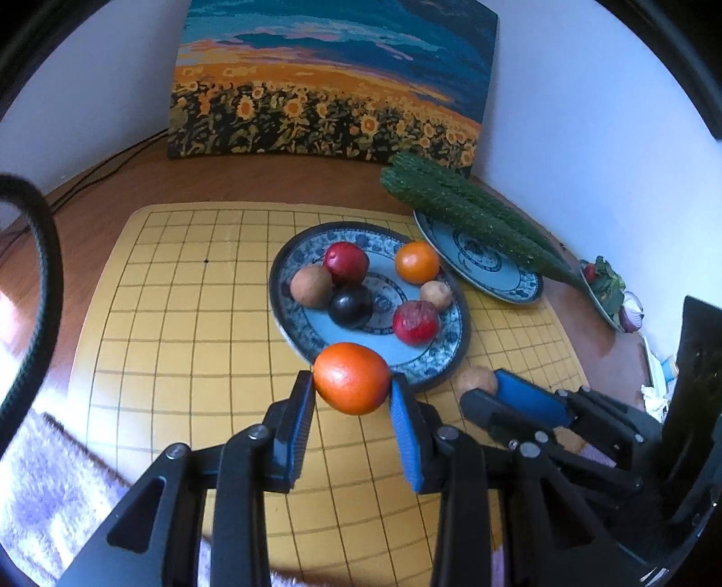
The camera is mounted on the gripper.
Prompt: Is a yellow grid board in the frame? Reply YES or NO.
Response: YES.

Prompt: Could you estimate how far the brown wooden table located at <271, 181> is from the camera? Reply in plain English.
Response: The brown wooden table located at <271, 181> sits 279 millimetres from the camera.

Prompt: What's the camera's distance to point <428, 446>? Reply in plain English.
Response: In this image, the depth of point <428, 446> is roughly 73 millimetres.

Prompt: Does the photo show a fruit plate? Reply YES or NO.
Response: YES.

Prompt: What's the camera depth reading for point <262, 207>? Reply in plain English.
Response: Point <262, 207> has a depth from the camera of 240 millimetres.

